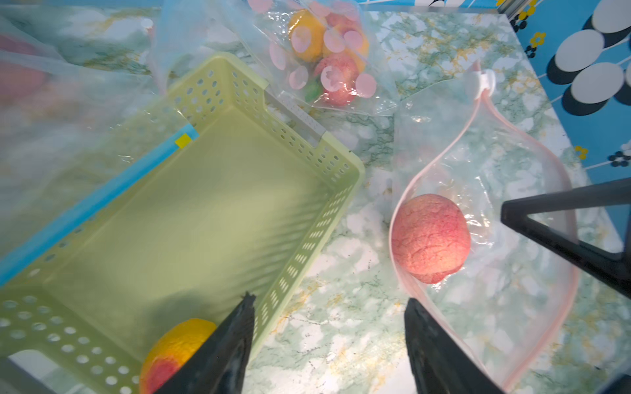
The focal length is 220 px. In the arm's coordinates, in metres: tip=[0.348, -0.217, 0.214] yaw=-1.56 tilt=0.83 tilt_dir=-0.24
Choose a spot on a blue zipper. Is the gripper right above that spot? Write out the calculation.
Blue zipper: at (102, 191)
Going straight down, the gripper lands at: (291, 286)
Offset right in the image ≈ -0.180 m
Offset up in the image ≈ 0.080 m
Image right, in the arm's axes = (cos(yaw), sin(yaw)) = (cos(-1.56), sin(-1.56)) = (0.011, -1.000)
Image up, in the arm's axes = (-sin(yaw), cos(yaw)) = (1.000, 0.011)
Move = offset right × image right + offset up × image up = -0.180 × (0.011, -1.000) + 0.080 × (1.000, 0.011) = (0.078, 0.181) m
Goal = tip + move = (0.348, -0.217) + (0.078, 0.181) = (0.426, -0.036) m
Length of the move = √(0.078² + 0.181²) = 0.197 m
Lined up (within 0.02 m)? 0.197 ≥ 0.02, so no
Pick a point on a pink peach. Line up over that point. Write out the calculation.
Pink peach: at (431, 237)
Going straight down, the gripper lands at: (291, 286)
Offset right in the image ≈ 0.140 m
Offset up in the image ≈ 0.043 m
Image right, in the arm's axes = (cos(yaw), sin(yaw)) = (cos(-1.56), sin(-1.56)) = (0.011, -1.000)
Image up, in the arm's axes = (-sin(yaw), cos(yaw)) = (1.000, 0.011)
Move = offset right × image right + offset up × image up = 0.140 × (0.011, -1.000) + 0.043 × (1.000, 0.011) = (0.045, -0.140) m
Goal = tip + move = (0.348, -0.217) + (0.045, -0.140) = (0.393, -0.357) m
Length of the move = √(0.045² + (-0.140)²) = 0.147 m
Lined up before the move (within 0.02 m)? 0.147 ≥ 0.02, so no
